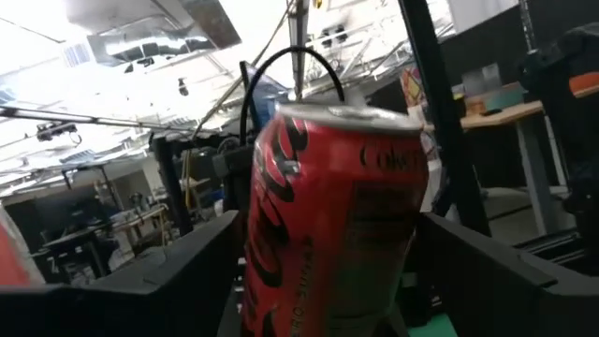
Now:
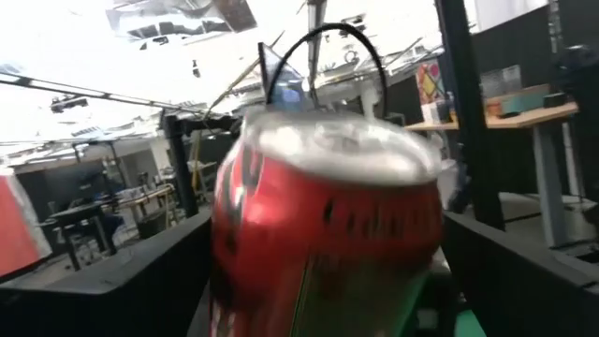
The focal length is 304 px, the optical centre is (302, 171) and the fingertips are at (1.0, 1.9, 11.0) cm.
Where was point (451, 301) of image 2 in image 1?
[425, 299]
